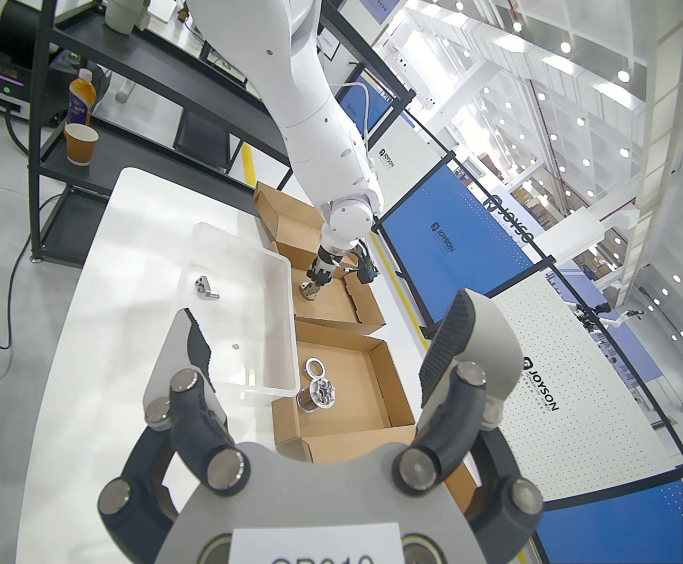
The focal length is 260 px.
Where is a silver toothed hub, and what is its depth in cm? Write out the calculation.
Location: (318, 394)
Endpoints: (312, 380), (318, 407)
Apparent size = √((318 − 312)² + (407 − 380)²) = 28 px
Physical size ≈ 4.9 cm
Depth = focal length × physical size ÷ apparent size = 260 × 4.9 ÷ 28 = 45.5 cm
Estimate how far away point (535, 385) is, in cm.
174.7
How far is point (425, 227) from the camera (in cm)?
327.4
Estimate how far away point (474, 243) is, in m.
2.813
